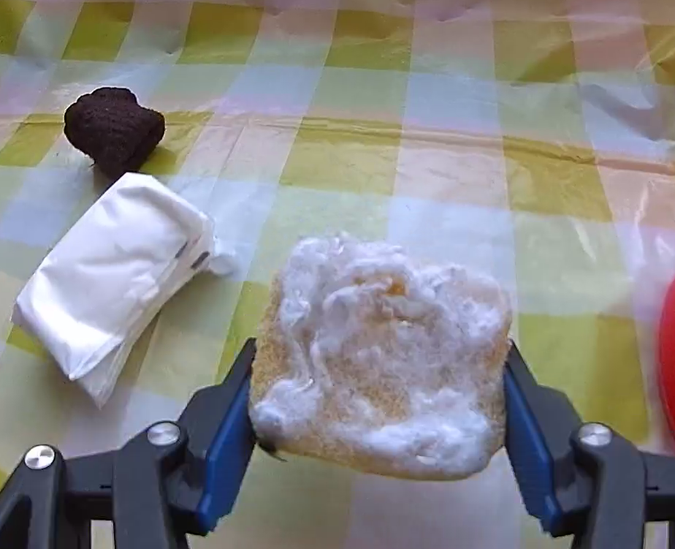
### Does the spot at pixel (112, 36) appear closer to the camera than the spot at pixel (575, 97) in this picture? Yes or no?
no

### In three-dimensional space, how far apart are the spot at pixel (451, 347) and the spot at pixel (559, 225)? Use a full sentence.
The distance separating the spot at pixel (451, 347) and the spot at pixel (559, 225) is roughly 12.8 cm.

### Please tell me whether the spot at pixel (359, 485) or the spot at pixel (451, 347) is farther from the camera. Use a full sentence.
Of the spot at pixel (359, 485) and the spot at pixel (451, 347), the one with the larger depth is the spot at pixel (359, 485).

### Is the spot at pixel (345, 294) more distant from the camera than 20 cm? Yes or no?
no

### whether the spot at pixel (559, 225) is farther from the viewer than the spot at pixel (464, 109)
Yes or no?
no

